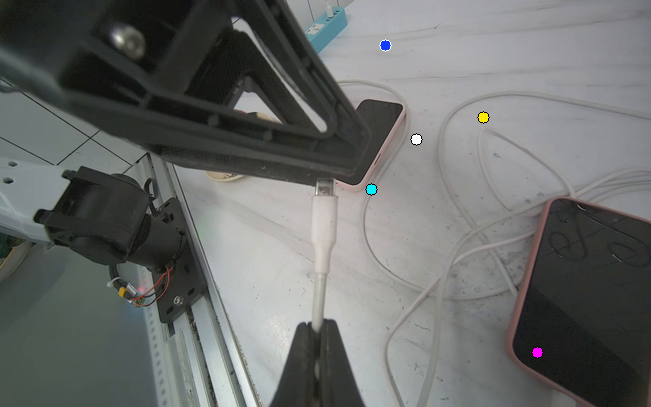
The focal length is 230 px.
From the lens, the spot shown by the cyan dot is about thirty centimetres away.
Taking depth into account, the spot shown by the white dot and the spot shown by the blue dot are twenty-four centimetres apart.
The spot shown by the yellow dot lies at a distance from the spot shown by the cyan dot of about seventeen centimetres.
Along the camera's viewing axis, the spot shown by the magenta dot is seventeen centimetres out.
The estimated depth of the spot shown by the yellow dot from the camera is thirty centimetres.
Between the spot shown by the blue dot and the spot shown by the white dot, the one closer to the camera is the spot shown by the white dot.
